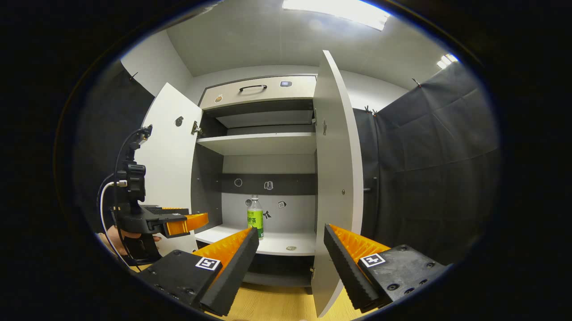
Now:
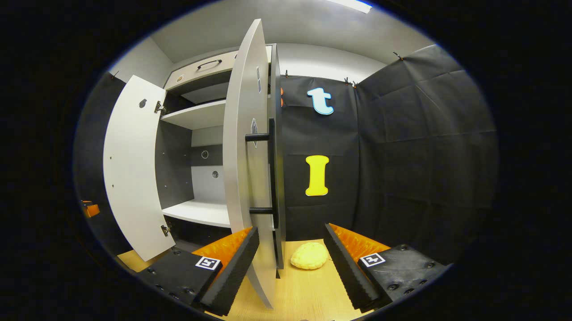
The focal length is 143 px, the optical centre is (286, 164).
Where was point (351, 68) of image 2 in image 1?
[368, 94]
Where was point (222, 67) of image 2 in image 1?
[271, 95]
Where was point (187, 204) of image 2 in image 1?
[216, 229]
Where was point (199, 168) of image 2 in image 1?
[231, 195]
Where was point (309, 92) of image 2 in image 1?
hidden
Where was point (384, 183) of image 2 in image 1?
[401, 207]
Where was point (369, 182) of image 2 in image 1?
[387, 207]
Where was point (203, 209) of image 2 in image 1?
hidden
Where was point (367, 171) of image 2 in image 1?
[386, 198]
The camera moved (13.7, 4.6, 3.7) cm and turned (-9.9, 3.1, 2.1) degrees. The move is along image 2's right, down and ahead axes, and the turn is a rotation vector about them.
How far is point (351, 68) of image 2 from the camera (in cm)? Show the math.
Match in image 1: (368, 94)
Lens distortion: too large to triangulate
Estimated depth ≈ 104.6 cm
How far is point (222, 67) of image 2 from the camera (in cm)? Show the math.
Match in image 1: (271, 95)
Lens distortion: too large to triangulate
Estimated depth ≈ 38.1 cm
